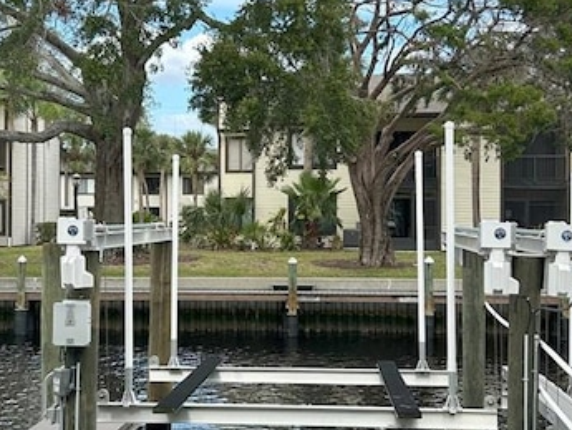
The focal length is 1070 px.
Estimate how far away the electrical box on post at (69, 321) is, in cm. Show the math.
Opposite edges: (71, 299), (71, 348)
True size ≈ 31.3 cm
Size in the image = 348 - 299 = 49 px
Depth = focal length × true size / size in the image = 1070 × 31.3 / 49 = 683.5 cm
